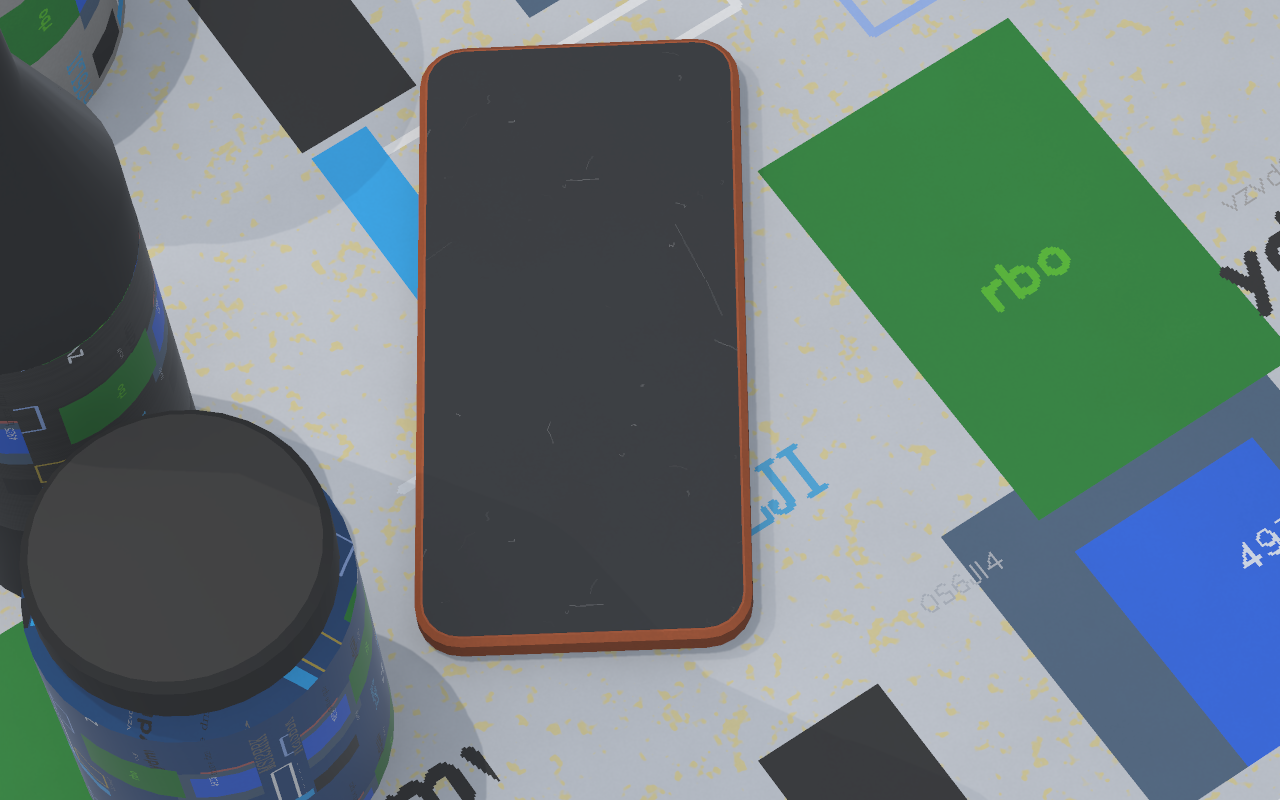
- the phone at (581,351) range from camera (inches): 43.3
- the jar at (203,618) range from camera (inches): 38.3
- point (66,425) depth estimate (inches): 39.8
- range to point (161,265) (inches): 44.4
